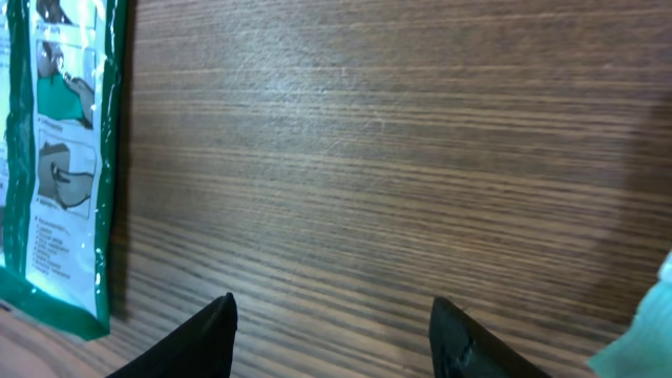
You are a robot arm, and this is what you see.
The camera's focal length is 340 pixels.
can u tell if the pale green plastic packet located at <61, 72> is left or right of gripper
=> It's left for the pale green plastic packet located at <61, 72>.
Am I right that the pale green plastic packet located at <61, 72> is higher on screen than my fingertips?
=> Yes.
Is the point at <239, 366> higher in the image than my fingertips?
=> No.
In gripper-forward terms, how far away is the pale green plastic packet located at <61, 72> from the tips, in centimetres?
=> That'd be 10.8 cm.
